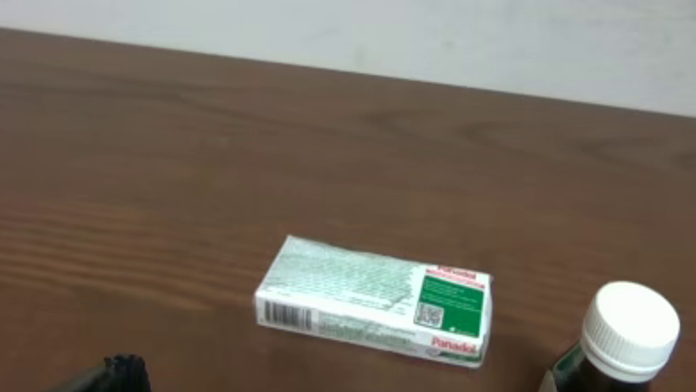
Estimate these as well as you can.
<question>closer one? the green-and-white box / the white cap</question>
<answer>The white cap.</answer>
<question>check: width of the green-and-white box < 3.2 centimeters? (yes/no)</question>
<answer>No.</answer>
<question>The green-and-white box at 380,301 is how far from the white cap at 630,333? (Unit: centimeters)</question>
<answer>14.4 centimeters.</answer>
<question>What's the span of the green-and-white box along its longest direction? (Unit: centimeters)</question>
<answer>12.1 centimeters.</answer>
